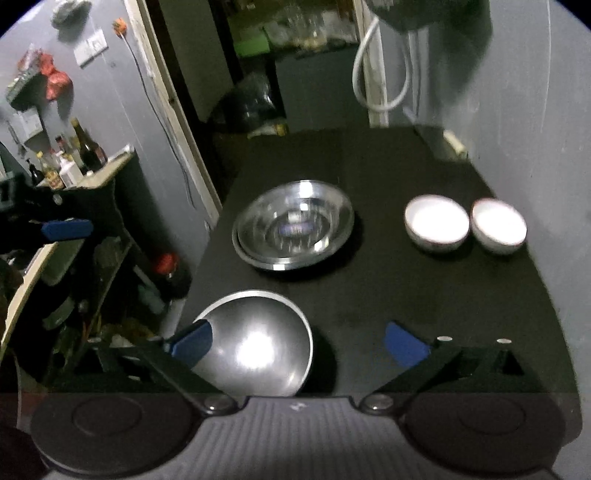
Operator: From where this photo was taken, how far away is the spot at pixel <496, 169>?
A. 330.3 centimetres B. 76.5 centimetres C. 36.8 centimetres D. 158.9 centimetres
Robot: C
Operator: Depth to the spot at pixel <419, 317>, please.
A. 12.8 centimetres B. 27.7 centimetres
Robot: B
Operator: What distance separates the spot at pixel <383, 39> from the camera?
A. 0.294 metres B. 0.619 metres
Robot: B
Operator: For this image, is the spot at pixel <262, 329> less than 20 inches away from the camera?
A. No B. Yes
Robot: B
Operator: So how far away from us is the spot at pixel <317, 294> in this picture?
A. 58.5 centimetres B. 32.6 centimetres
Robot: B
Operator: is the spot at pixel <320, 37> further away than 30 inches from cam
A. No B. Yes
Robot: B
